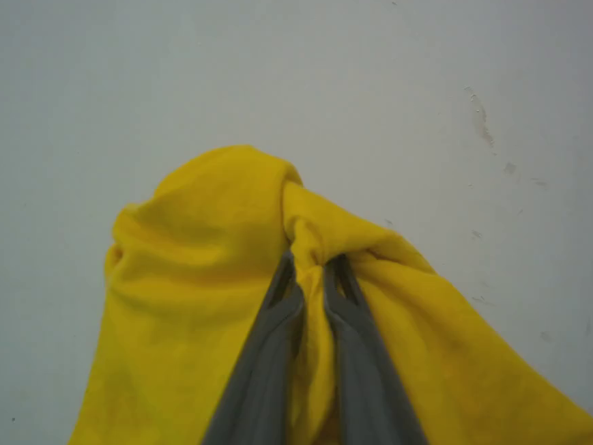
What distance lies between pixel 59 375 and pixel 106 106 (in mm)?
417

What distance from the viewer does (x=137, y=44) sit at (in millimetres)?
495

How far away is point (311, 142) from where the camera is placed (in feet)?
1.564

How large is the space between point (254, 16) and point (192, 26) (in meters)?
0.090

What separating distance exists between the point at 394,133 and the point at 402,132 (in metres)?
0.012

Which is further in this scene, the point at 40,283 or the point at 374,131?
the point at 40,283

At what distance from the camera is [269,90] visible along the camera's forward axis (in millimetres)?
483

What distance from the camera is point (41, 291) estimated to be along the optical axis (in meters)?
0.541

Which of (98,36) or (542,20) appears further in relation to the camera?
(98,36)

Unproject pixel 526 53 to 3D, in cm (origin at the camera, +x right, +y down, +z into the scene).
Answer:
(32.2, -23.8, 43.1)

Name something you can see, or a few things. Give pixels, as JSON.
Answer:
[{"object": "garment", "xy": [197, 256]}]

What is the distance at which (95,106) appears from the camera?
515 mm

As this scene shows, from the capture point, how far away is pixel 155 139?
0.505 m

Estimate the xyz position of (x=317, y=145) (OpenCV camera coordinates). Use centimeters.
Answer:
(3.0, -11.0, 47.6)

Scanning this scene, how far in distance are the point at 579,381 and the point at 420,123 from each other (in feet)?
1.384

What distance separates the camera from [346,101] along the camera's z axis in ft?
1.538

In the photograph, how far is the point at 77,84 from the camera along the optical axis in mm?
519
